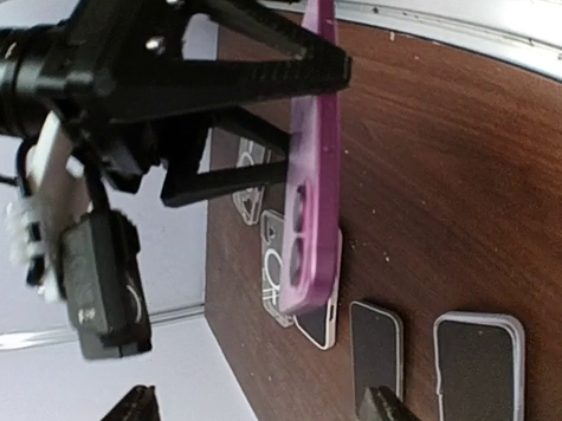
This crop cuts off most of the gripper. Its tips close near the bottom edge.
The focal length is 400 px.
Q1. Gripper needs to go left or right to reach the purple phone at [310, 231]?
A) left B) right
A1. B

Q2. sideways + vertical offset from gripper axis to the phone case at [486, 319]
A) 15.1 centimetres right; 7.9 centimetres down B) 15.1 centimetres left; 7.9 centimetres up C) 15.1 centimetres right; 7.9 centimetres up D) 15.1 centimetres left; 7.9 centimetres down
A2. A

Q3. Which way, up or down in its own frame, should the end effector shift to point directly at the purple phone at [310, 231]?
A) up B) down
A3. A

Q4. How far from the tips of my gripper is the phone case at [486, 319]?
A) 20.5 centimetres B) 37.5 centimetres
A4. A

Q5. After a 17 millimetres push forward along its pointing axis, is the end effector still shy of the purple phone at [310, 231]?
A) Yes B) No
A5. A

